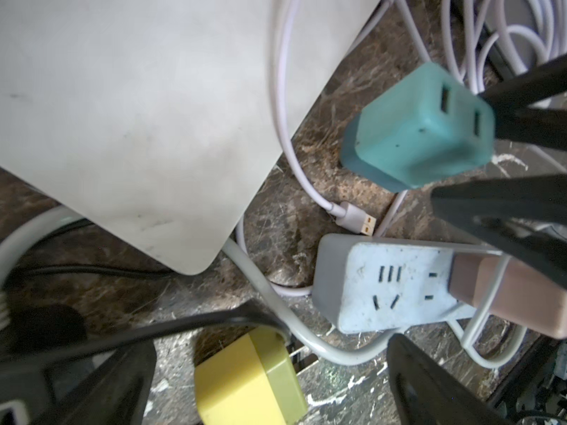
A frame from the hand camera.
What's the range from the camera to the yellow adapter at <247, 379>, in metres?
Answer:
0.10 metres
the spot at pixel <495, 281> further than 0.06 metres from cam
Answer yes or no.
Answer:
Yes
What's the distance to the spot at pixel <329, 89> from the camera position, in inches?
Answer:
5 inches
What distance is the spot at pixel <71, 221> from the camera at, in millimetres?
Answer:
86 millimetres
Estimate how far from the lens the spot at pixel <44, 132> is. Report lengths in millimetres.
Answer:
72 millimetres
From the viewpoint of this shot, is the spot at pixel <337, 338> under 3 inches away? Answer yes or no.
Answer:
No
